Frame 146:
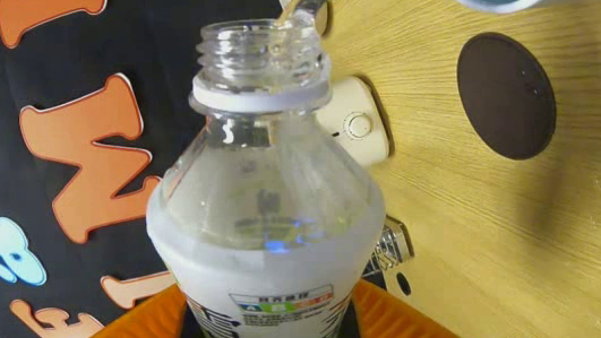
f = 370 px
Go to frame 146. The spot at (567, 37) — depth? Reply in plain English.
Close to 143 millimeters.

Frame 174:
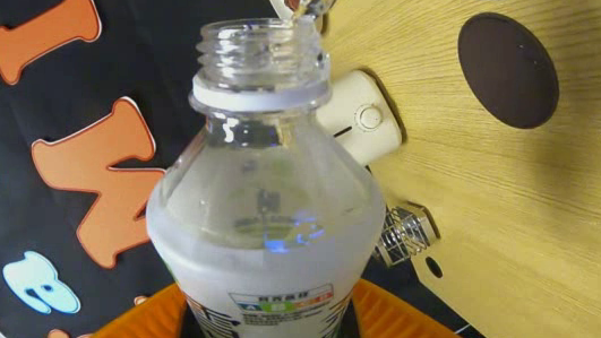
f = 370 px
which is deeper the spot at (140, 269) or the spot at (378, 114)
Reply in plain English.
I think the spot at (140, 269).

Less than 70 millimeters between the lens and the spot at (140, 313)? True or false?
False.

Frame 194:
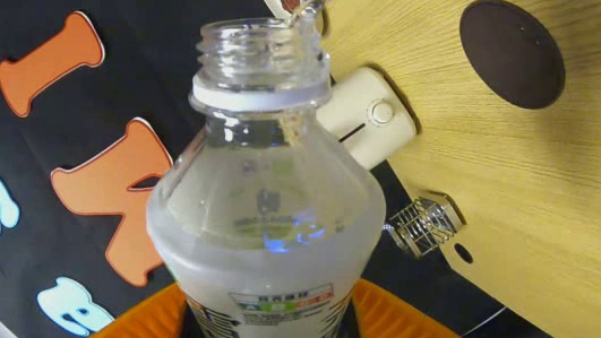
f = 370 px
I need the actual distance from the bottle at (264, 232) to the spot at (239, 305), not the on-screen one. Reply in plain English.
Close to 25 millimeters.

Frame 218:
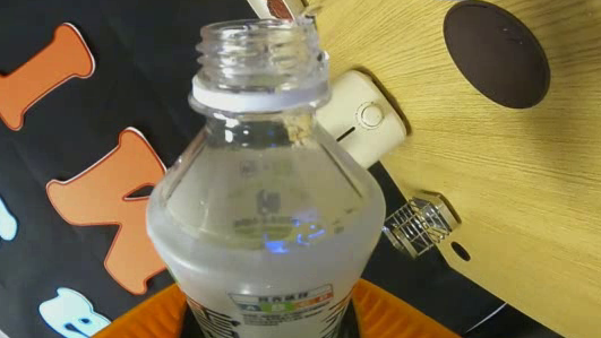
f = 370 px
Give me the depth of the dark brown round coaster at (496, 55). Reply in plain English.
Depth: 228 millimeters.

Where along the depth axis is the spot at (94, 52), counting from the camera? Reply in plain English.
Somewhere near 645 millimeters.

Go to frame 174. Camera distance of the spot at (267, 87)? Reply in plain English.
76 millimeters.

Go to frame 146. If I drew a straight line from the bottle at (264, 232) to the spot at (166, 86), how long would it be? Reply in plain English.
Estimated: 656 millimeters.

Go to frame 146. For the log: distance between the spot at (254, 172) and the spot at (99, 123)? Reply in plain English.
698 millimeters or so.

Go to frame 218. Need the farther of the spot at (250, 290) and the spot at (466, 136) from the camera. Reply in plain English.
The spot at (466, 136) is deeper.

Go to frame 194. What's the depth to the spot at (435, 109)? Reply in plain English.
Maybe 385 millimeters.

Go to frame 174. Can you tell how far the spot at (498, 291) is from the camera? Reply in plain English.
I'd say 408 millimeters.

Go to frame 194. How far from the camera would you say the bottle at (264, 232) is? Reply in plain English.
About 81 millimeters from the camera.

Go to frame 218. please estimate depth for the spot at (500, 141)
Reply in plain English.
About 301 millimeters.

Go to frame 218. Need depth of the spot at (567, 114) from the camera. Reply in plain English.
Around 203 millimeters.

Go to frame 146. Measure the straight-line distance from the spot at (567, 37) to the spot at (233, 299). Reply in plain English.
That's roughly 199 millimeters.

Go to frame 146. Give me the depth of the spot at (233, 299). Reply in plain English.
It's 85 millimeters away.

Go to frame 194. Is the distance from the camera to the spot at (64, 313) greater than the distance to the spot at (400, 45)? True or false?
True.

